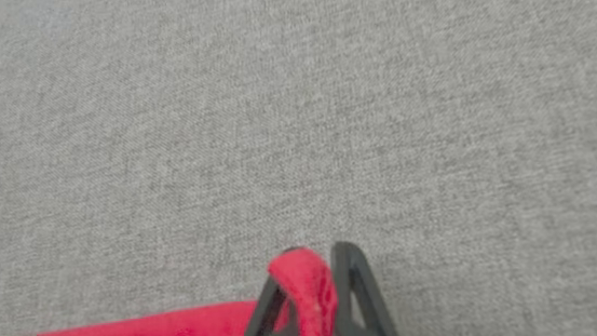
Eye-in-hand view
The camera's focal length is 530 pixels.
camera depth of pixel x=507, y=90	128 mm
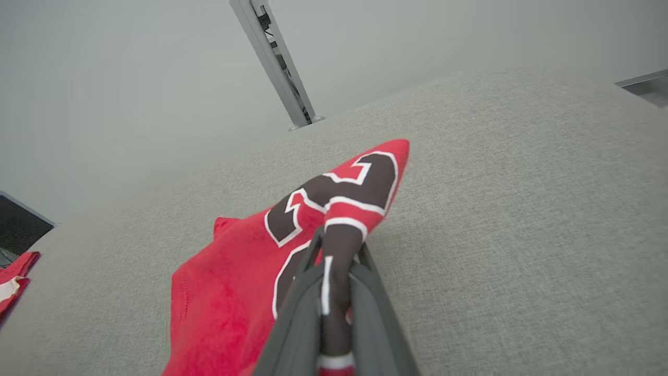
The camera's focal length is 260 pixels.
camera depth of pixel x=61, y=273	354 mm
